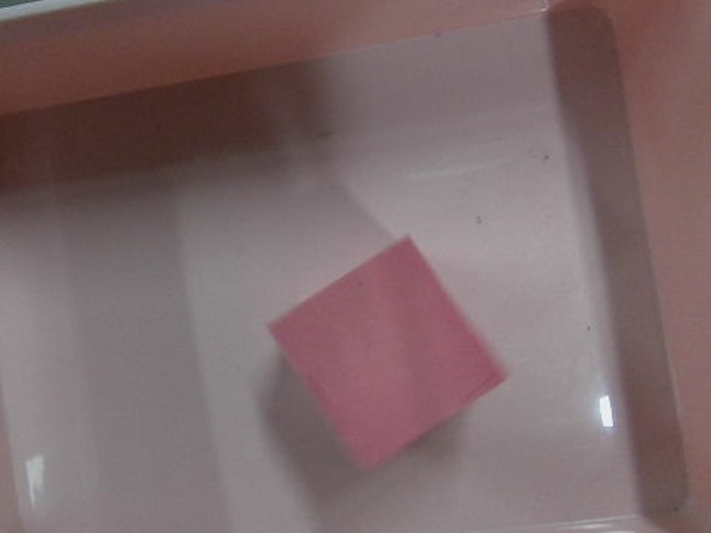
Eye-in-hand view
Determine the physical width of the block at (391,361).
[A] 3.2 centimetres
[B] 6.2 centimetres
[B]
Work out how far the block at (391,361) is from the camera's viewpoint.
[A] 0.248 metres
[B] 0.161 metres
[A]
